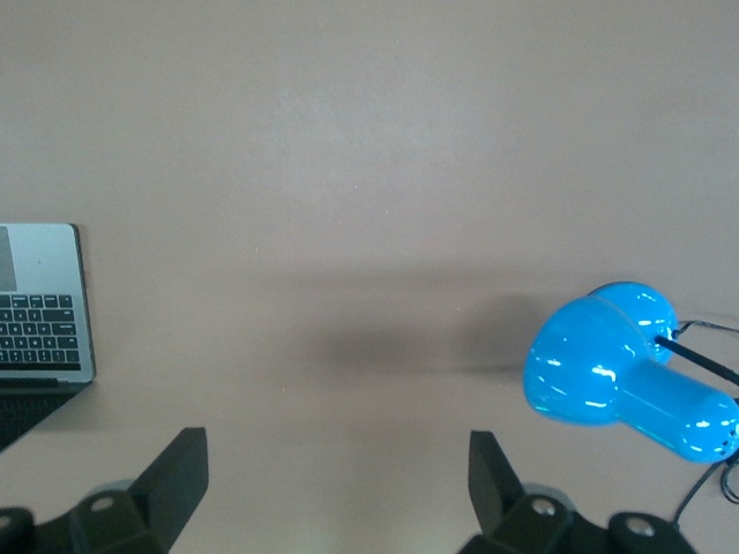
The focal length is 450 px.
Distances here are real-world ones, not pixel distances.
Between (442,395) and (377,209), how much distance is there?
26.2 centimetres

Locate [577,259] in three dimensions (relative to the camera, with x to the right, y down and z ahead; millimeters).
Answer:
(261, -25, 565)

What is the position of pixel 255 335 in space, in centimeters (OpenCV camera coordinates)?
(-15.3, 7.4, 58.6)

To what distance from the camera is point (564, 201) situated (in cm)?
55.1

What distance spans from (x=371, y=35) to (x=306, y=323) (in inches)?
14.13

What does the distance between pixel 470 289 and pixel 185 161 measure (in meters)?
0.389

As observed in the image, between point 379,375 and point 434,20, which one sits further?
point 379,375

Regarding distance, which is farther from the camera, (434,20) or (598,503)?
(598,503)

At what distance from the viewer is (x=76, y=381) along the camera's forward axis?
59.1cm

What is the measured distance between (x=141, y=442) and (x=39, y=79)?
48.1cm

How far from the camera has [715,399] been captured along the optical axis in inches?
11.68

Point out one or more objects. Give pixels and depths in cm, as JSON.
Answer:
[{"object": "laptop", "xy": [46, 260], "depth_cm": 56.1}]

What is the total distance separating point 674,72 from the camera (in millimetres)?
523

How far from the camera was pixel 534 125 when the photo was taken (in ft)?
1.755

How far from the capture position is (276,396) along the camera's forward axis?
60.1cm

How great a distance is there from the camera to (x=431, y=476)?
2.040 ft

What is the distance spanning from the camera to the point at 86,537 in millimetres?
93

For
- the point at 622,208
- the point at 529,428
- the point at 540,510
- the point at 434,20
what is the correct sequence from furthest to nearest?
the point at 529,428 > the point at 622,208 > the point at 434,20 > the point at 540,510
